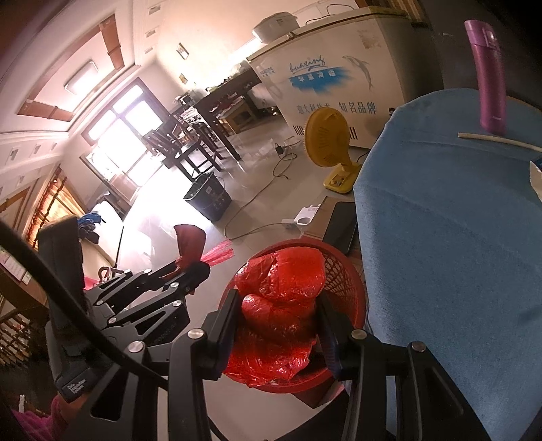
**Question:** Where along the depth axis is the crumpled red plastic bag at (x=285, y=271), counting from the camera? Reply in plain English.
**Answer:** Measured from the camera, the crumpled red plastic bag at (x=285, y=271) is 0.105 metres away.

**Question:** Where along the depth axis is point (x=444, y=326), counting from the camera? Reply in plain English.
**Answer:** Measured from the camera, point (x=444, y=326) is 0.129 metres away.

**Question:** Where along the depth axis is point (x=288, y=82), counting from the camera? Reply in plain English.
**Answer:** Measured from the camera, point (x=288, y=82) is 1.104 metres away.

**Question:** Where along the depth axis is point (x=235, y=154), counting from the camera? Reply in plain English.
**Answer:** Measured from the camera, point (x=235, y=154) is 2.079 metres away.

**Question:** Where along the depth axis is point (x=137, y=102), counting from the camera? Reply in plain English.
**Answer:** Measured from the camera, point (x=137, y=102) is 3.394 metres away.

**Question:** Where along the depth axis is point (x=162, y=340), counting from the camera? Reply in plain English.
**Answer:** Measured from the camera, point (x=162, y=340) is 0.105 metres away.

